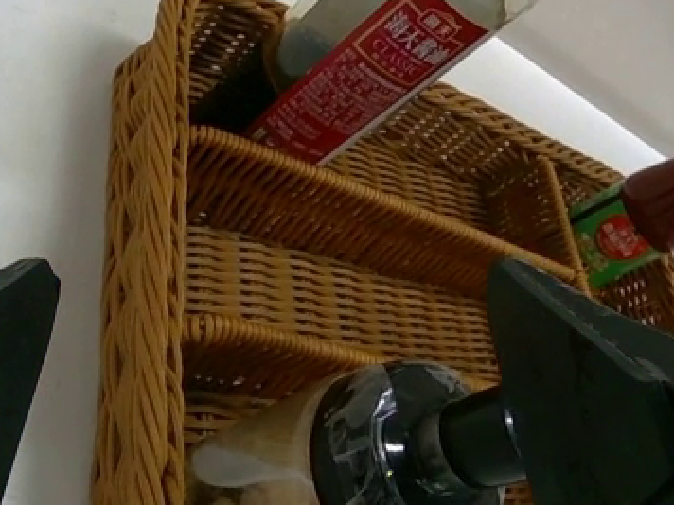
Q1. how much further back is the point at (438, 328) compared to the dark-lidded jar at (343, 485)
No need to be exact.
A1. 0.21 m

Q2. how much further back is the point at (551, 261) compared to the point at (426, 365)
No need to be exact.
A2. 0.20 m

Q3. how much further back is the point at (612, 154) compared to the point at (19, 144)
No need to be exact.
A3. 0.41 m

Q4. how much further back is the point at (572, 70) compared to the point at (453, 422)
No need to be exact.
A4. 0.55 m

